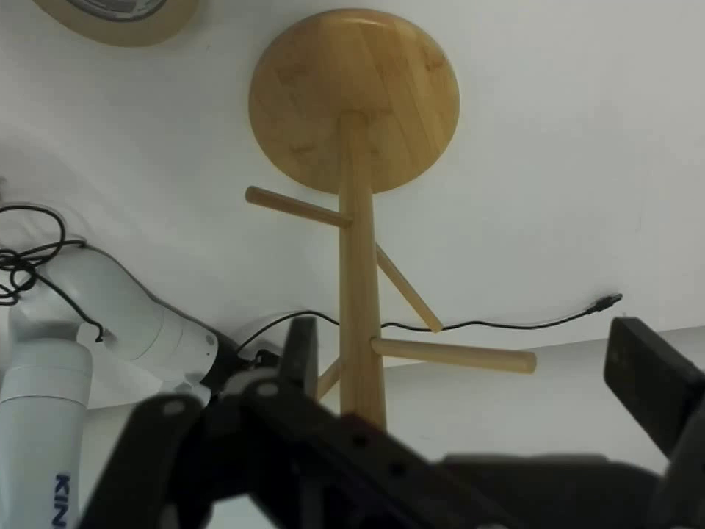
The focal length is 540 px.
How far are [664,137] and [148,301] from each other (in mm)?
534

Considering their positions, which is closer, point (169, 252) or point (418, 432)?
point (169, 252)

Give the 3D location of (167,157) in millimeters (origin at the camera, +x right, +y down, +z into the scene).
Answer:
(-160, -92, 466)

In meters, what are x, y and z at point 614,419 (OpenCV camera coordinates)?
(0.340, 0.202, 0.699)

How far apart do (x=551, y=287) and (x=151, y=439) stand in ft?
2.008

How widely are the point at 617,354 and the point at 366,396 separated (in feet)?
0.412

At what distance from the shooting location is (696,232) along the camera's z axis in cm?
57.0

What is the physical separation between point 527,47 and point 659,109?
136 mm

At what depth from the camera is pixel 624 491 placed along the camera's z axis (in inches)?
3.46

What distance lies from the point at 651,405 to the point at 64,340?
51.9 cm

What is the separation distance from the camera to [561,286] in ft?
2.110

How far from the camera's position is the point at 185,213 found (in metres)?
0.522

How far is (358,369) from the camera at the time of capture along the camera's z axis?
0.260m

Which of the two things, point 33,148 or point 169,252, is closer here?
point 33,148

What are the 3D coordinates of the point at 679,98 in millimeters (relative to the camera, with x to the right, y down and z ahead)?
(264, -134, 434)

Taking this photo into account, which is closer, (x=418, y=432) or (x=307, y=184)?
(x=307, y=184)

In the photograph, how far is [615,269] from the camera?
0.619 metres

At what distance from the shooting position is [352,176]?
0.363 meters

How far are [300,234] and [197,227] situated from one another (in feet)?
0.338

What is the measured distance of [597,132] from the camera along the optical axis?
0.459 metres

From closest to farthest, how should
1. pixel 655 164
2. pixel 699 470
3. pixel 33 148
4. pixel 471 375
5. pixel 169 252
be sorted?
pixel 699 470 → pixel 33 148 → pixel 655 164 → pixel 169 252 → pixel 471 375

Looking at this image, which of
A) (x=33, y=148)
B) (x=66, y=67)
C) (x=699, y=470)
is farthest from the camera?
(x=33, y=148)

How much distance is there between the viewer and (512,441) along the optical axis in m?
0.708
